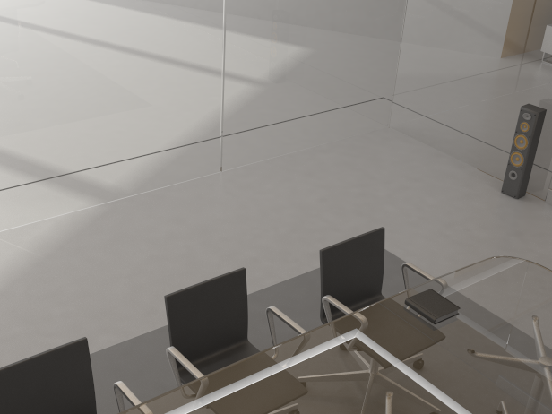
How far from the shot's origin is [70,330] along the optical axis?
4393 mm

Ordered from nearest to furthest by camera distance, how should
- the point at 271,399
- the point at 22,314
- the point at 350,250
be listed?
the point at 271,399 → the point at 350,250 → the point at 22,314

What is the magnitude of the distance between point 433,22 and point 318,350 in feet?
13.7

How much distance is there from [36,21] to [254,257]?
199 cm

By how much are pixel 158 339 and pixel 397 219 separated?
85.8 inches

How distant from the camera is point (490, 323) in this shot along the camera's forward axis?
345cm

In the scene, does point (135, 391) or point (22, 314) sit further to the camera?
point (22, 314)

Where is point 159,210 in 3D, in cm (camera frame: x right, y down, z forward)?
(-84, 2, 570)

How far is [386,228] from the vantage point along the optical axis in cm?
565

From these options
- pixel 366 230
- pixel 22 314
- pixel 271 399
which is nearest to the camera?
pixel 271 399

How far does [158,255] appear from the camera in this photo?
16.9ft

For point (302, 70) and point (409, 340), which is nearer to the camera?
point (409, 340)

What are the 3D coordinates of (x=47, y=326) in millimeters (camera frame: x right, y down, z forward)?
(-1284, 673, 4409)

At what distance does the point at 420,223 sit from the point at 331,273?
6.84ft

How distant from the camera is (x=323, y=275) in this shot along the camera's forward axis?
12.4ft

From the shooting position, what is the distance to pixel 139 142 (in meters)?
5.71

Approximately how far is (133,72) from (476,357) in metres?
3.23

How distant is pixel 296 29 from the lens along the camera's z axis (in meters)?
6.21

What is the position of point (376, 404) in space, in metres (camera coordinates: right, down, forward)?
(0.38, 0.74, 2.94)

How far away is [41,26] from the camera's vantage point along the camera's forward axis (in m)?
4.92

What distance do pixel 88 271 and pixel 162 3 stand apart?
187 centimetres

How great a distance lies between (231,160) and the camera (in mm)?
6335

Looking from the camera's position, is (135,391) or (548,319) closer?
(548,319)
